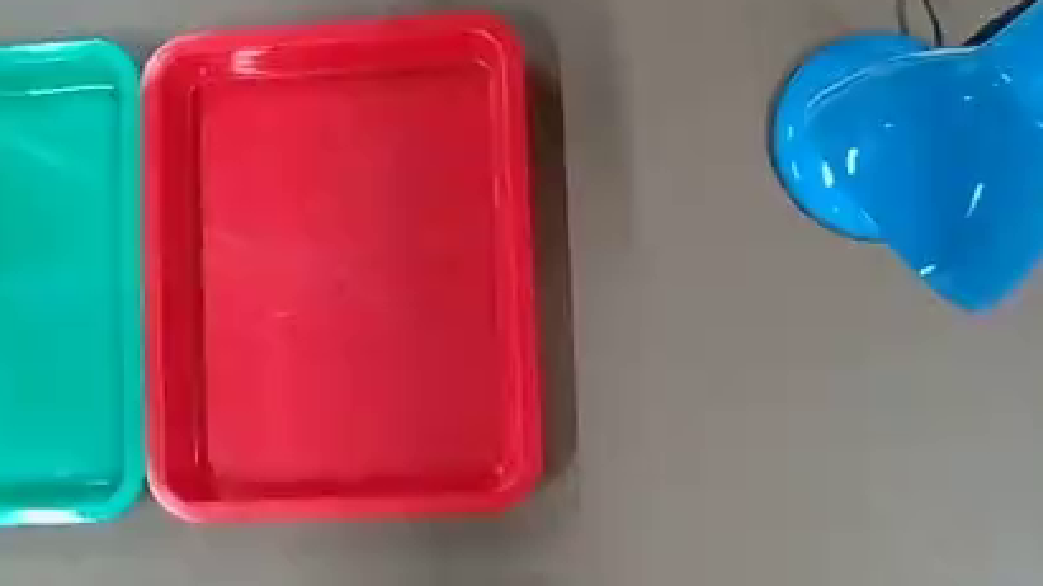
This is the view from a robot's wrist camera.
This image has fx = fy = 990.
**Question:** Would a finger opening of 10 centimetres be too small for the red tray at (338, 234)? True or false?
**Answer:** True

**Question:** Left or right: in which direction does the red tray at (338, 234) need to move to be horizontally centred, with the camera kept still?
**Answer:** Right

